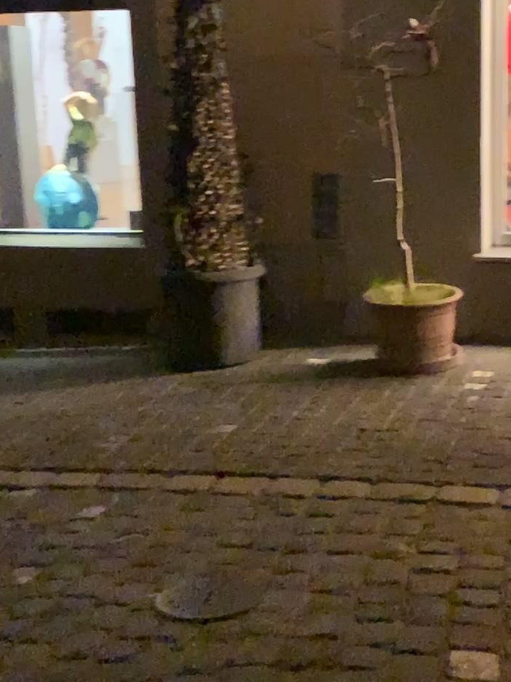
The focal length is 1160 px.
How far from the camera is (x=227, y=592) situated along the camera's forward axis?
11.3ft

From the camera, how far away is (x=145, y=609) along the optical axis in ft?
11.1

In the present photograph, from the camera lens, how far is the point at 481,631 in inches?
122

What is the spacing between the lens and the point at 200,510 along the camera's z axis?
4182mm
